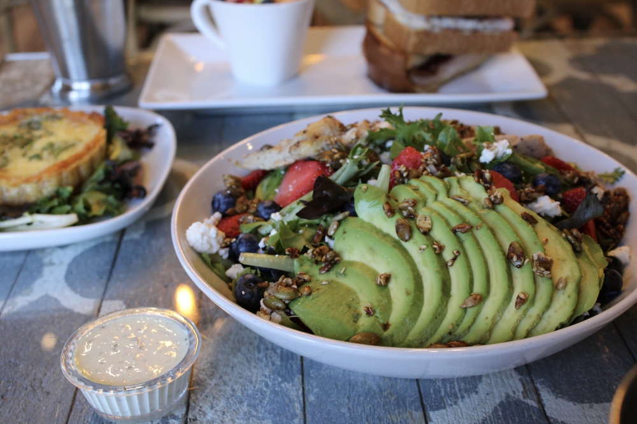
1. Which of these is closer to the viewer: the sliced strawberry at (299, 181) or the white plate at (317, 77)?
sliced strawberry
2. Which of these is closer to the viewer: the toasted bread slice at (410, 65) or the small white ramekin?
small white ramekin
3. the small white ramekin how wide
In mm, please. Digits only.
55
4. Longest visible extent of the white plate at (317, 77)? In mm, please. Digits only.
341
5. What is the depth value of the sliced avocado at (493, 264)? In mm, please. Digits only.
347
